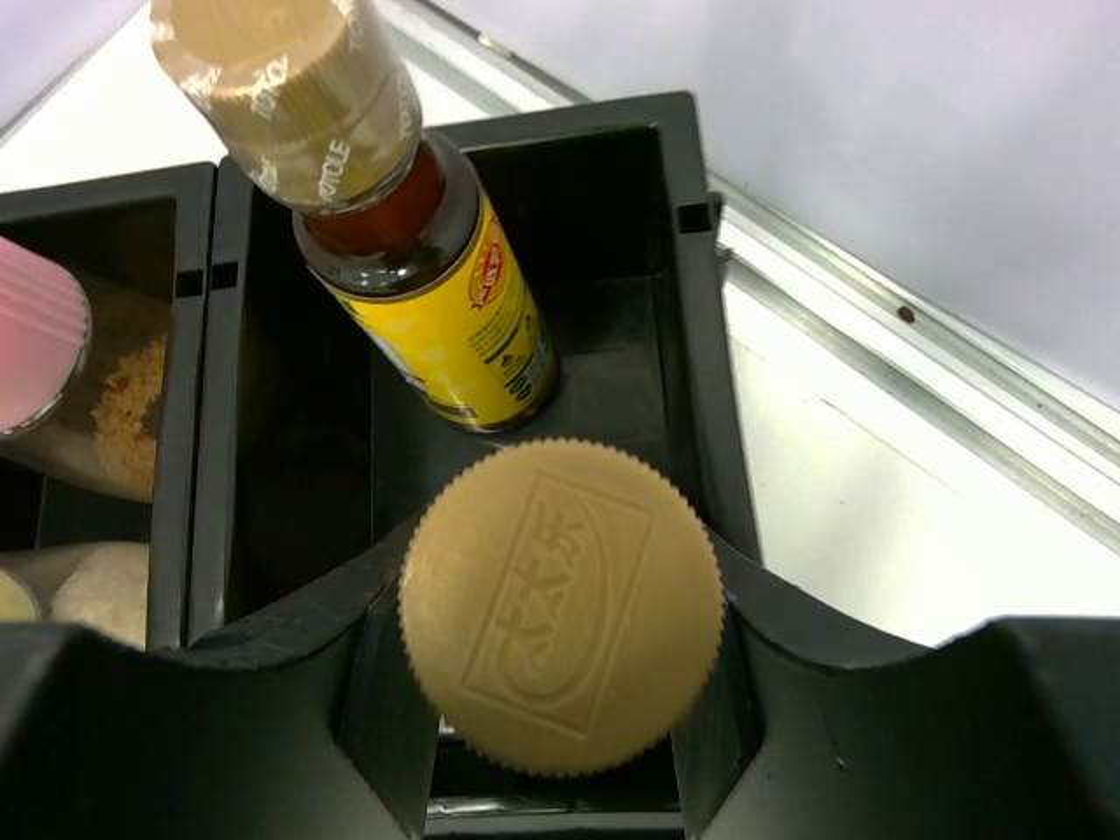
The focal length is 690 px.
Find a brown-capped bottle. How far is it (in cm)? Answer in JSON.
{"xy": [301, 86], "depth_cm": 8.2}
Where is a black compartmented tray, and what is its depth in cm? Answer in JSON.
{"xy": [133, 231], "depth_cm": 18.4}
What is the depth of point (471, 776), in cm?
17.5
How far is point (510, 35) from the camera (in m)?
0.30
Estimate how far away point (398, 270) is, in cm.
12.4
